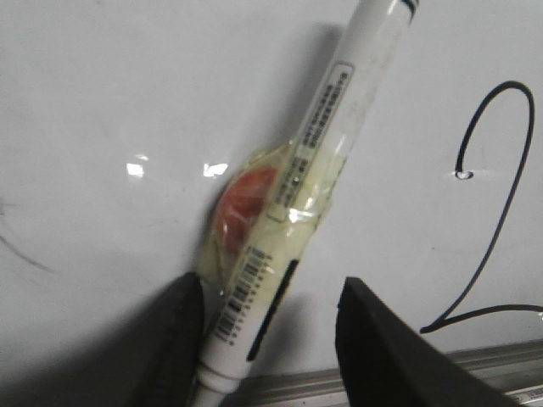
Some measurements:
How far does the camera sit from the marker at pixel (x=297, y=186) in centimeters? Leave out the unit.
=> 10.0
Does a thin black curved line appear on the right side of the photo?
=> Yes, a thin black curved line is on the right side.
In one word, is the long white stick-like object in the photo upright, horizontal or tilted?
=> Tilted
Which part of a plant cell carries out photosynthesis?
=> The chloroplast
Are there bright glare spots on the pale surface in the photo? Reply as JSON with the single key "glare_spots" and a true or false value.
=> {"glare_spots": true}
